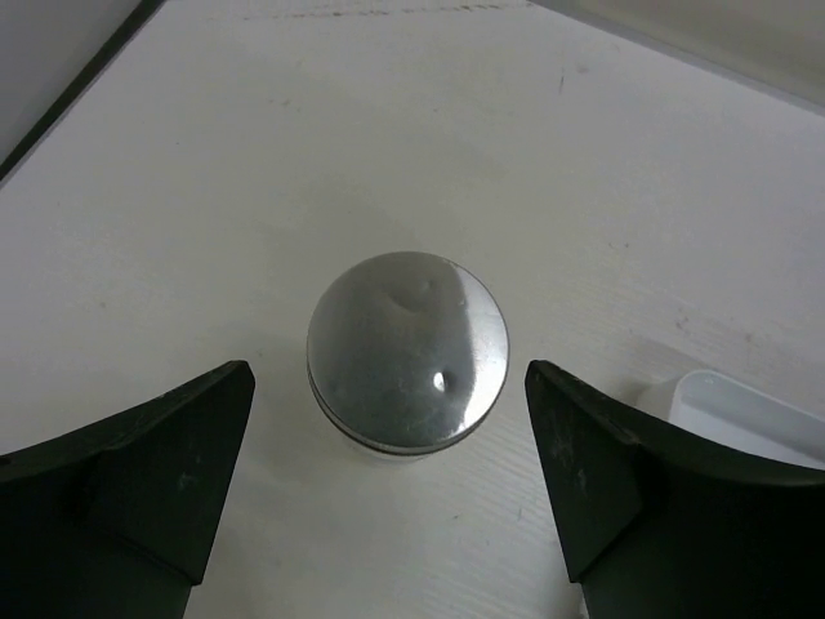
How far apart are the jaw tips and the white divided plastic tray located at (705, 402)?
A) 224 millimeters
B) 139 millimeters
A) 224 millimeters

